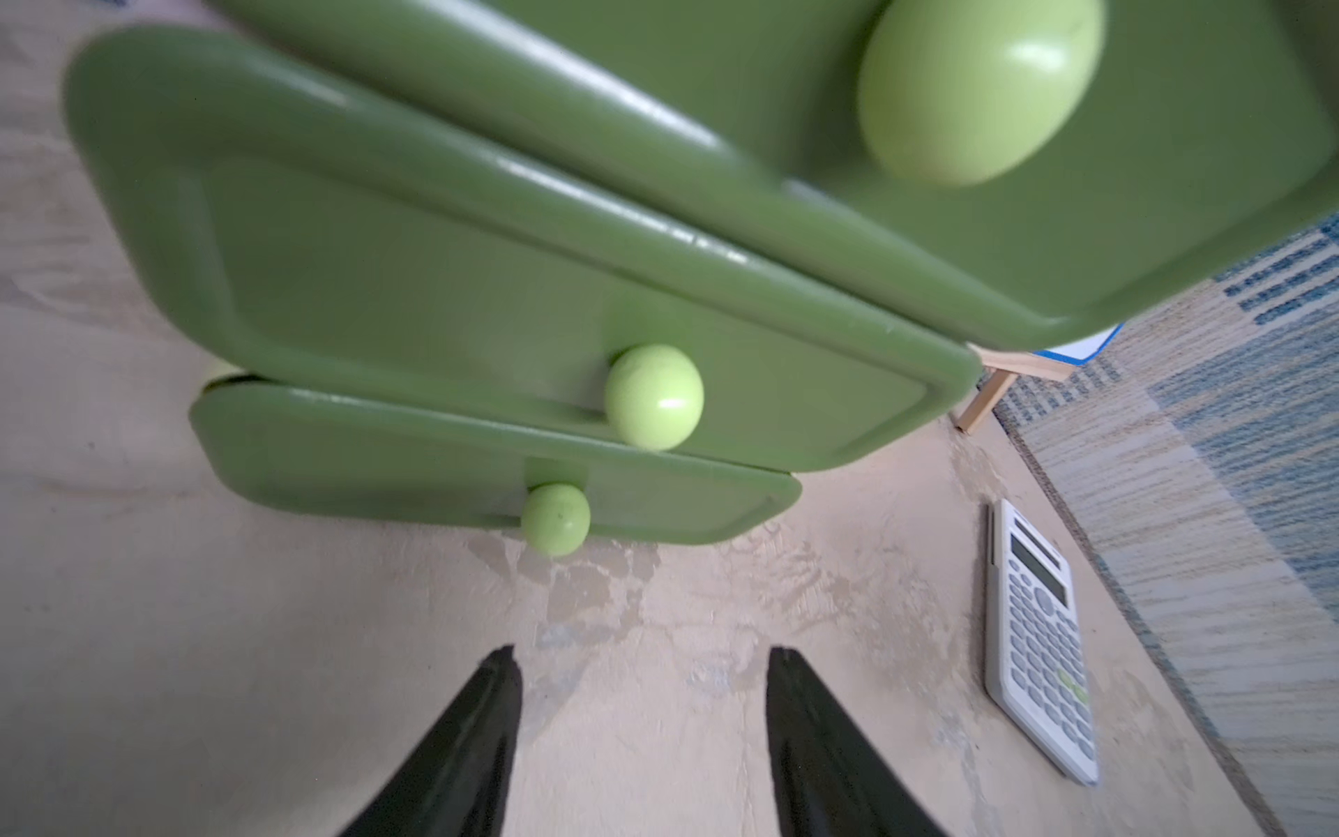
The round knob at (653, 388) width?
22 mm
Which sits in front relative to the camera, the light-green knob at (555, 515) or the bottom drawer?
the bottom drawer
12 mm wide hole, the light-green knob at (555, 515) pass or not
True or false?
false
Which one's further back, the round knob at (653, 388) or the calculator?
the calculator
